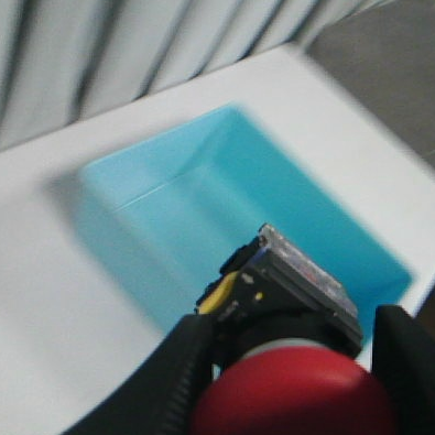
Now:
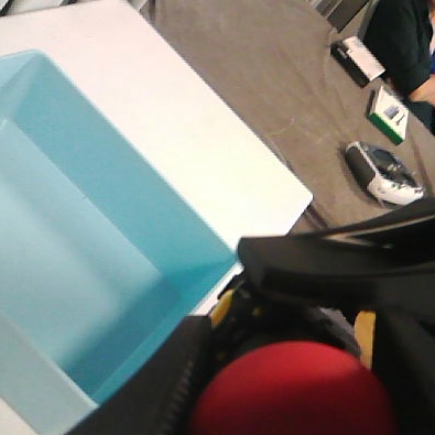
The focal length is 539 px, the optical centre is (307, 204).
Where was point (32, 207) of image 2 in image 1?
[236, 236]
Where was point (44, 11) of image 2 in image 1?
[227, 68]
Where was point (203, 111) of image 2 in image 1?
[362, 139]
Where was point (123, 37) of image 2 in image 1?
[290, 81]
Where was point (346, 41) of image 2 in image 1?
out of view
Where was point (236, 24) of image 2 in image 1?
[384, 54]
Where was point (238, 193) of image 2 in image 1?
[401, 213]
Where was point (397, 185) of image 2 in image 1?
out of view
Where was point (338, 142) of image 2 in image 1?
out of view
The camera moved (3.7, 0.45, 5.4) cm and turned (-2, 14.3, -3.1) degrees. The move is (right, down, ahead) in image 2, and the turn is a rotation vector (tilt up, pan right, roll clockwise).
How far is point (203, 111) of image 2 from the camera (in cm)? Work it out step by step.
In image 1: (362, 139)
Lens distortion: small
With the camera's turn undone = (362, 139) rotated by (2, -14.3, 3.1) degrees = (231, 119)
Parallax in x = 231 − 203 = 28 px
Pixels from centre = 231 − 307 = -76 px
Depth = (focal length × move right − pixels from centre × move ahead) ÷ parallax = (539 × 3.7 − (-76) × 5.4) ÷ 28 = (1994.3 − (-410.4)) ÷ 28 = 2404.7 ÷ 28 = 85.9 cm
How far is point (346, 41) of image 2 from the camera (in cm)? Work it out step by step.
In image 1: out of view, so can't triangulate
Depth ≈ 133.2 cm
